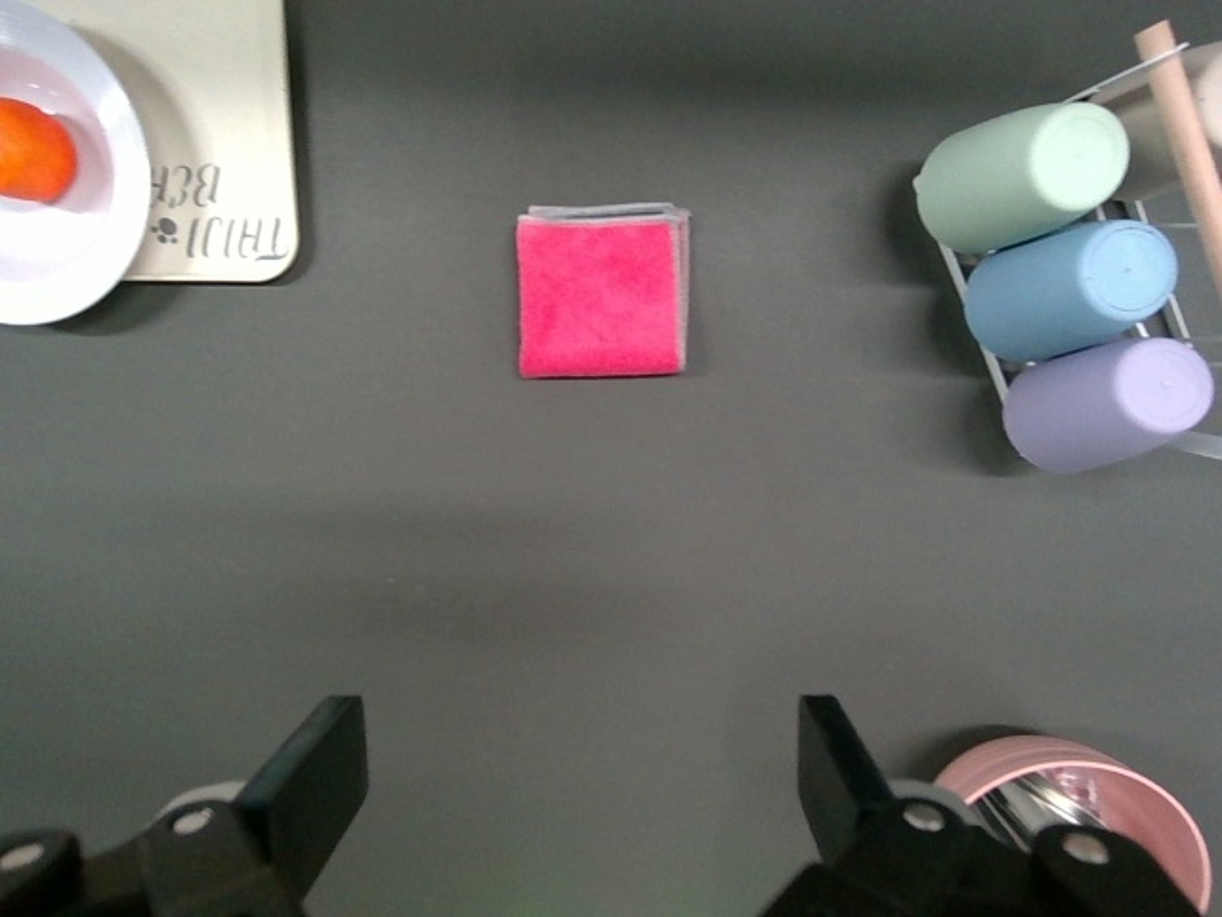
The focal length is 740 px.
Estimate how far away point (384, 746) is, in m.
0.630
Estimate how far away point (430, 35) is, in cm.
52.4
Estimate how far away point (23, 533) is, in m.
0.614
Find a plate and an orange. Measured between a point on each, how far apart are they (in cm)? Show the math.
Plate: pixel (65, 249), depth ≈ 56.6 cm
Orange: pixel (35, 144), depth ≈ 51.3 cm
Offset in the image plane ≈ 6.1 cm
Depth offset = 56.6 - 51.3 = 5.3 cm
Total distance = √(offset in the image plane² + depth offset²) = √(6.1² + 5.3²) = 8.1 cm
